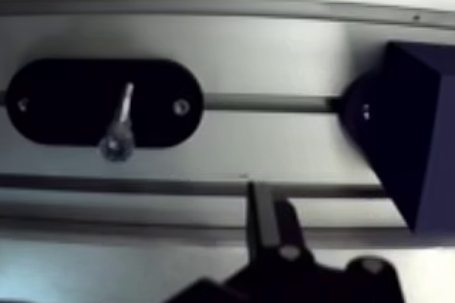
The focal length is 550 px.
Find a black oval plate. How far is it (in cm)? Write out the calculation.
Position in the image: (64, 93)
Endpoints: (6, 101), (202, 104)
Size in pixels = √((202 − 6)² + (104 − 101)²) = 196 px
Real size ≈ 10.3 cm
Depth = focal length × real size ÷ size in pixels = 550 × 10.3 ÷ 196 = 28.9 cm
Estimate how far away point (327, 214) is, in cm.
30.7
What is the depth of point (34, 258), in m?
0.305
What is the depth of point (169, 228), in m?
0.309
